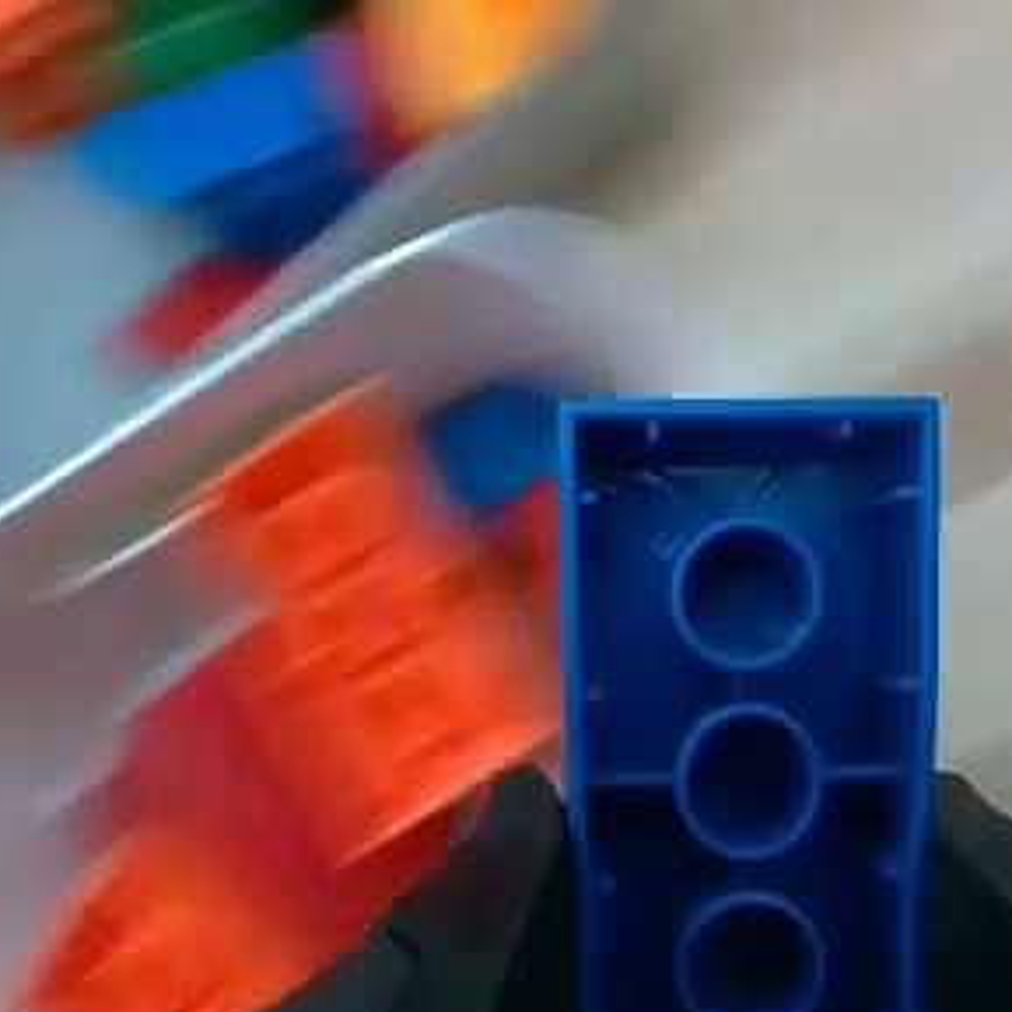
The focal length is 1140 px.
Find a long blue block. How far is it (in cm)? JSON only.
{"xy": [747, 702], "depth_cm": 10.0}
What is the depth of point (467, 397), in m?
0.20
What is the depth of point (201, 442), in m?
0.17
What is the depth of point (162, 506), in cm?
17.6
